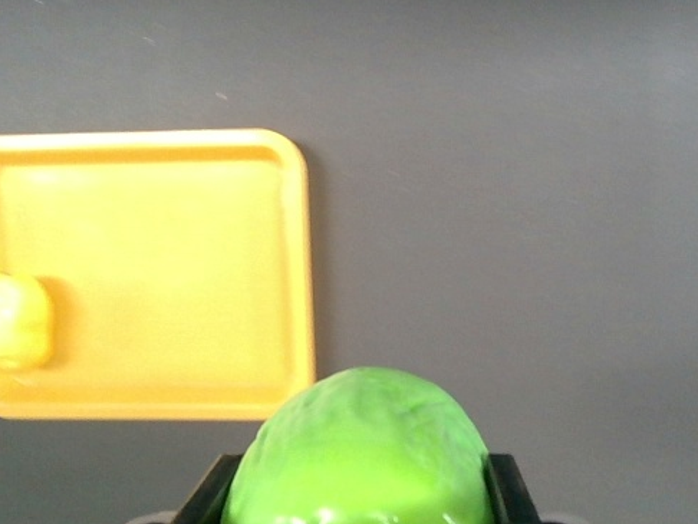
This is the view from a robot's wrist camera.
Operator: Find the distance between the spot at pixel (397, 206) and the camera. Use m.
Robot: around 0.517 meters
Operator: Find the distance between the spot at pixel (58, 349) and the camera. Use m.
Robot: around 0.568 meters
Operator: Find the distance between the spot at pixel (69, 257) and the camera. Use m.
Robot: around 0.557 meters
